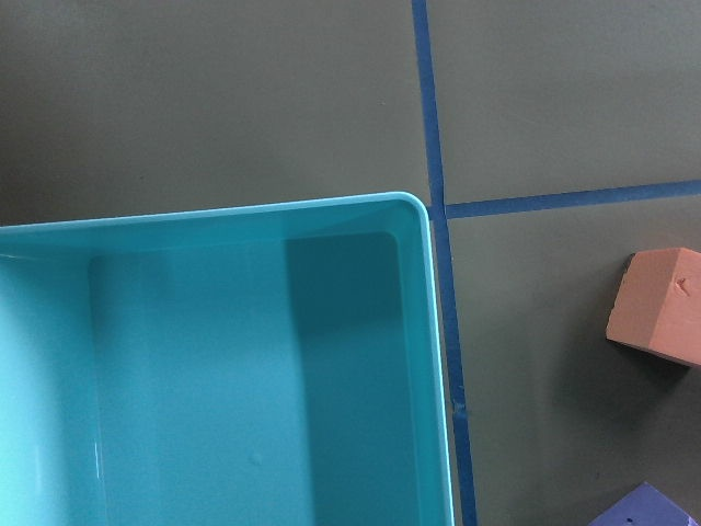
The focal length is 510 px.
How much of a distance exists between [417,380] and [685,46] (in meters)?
0.293

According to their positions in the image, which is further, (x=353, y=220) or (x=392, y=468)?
(x=392, y=468)

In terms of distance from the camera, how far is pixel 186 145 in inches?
14.26

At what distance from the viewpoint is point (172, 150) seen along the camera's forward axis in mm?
363

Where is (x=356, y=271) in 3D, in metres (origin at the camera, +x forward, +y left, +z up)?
(0.355, -0.004, -0.004)

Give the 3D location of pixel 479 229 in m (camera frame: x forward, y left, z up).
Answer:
(0.353, -0.089, 0.025)

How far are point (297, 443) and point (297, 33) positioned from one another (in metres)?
0.288

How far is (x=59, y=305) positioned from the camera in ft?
1.107

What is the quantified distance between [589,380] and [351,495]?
18.2cm

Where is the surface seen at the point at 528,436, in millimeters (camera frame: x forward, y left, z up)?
(350, -122, -117)

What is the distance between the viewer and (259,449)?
35.5 centimetres

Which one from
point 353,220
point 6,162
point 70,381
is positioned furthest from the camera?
point 6,162

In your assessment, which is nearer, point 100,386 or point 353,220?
point 353,220

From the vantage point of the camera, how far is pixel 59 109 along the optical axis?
0.367 m

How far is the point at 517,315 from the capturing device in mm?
351

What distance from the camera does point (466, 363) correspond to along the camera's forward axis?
1.155 feet

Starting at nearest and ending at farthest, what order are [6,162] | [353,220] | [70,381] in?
[353,220], [70,381], [6,162]

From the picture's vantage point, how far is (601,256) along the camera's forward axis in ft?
1.145

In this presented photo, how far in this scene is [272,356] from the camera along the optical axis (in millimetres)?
356

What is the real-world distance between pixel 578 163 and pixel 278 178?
208 mm

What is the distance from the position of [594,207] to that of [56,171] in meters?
0.380

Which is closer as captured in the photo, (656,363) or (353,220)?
(353,220)

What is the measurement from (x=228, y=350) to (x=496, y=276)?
0.194 m
